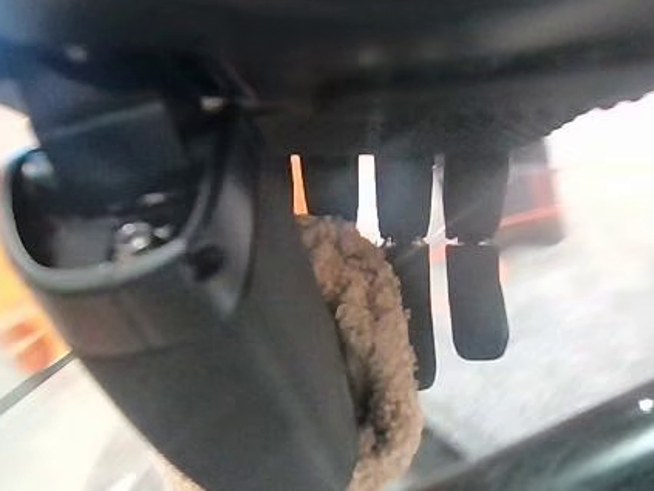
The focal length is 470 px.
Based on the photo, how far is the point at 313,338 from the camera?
70mm

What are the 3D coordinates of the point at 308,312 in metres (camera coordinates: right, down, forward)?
(-0.003, 0.010, 0.070)

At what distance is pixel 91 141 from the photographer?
57 mm

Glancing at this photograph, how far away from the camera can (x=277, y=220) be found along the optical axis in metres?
0.065

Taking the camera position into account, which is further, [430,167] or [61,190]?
[430,167]

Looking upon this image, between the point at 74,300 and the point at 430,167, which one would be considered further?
the point at 430,167

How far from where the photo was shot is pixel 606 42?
0.166 ft

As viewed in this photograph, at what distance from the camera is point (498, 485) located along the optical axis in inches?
5.15

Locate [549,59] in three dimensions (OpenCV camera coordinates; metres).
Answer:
(0.025, -0.021, 0.053)

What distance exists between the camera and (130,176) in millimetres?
58

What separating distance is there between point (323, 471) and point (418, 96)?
0.198 ft

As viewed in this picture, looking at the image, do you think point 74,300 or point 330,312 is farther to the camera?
point 330,312

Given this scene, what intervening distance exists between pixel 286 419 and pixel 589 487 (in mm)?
106

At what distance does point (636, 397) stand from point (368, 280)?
0.373 ft

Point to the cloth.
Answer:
(354, 346)

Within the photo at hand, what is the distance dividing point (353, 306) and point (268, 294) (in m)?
0.029

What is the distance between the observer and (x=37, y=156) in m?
0.059

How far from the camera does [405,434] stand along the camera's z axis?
8.8cm
